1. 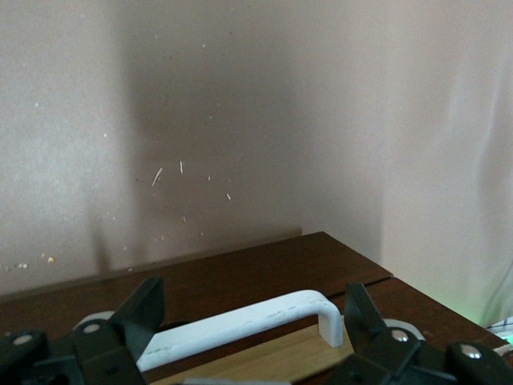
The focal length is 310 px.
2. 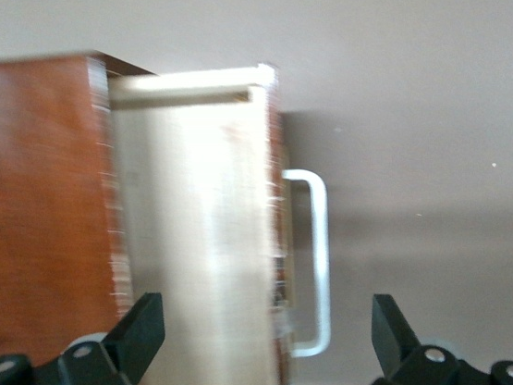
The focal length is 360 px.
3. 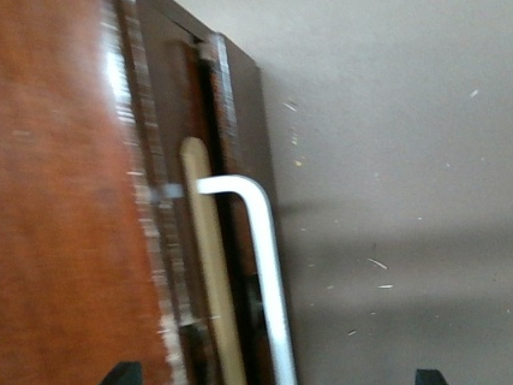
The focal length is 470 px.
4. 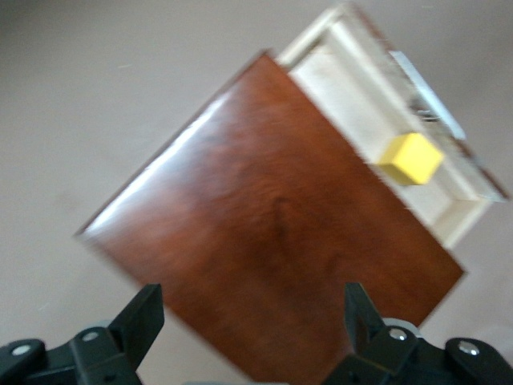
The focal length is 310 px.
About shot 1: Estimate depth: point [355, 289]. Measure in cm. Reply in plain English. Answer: 14.1 cm, roughly.
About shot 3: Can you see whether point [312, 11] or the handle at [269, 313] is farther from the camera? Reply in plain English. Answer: It would be point [312, 11].
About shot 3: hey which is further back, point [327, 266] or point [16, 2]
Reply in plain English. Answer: That's point [327, 266].
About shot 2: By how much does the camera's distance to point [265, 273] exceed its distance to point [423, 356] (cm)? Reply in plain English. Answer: 16.6 cm, approximately.
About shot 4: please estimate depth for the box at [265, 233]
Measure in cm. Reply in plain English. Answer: The box at [265, 233] sits about 31.9 cm away.
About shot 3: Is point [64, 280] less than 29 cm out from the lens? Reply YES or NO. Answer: YES
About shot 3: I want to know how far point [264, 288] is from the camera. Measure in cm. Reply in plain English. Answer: It's about 23.0 cm away.
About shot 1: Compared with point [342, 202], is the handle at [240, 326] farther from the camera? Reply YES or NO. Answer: NO
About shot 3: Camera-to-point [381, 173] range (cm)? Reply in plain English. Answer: 36.8 cm.
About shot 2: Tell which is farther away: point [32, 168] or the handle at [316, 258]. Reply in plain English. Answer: My answer is the handle at [316, 258].
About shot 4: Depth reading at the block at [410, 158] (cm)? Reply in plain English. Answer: Its depth is about 47.0 cm.
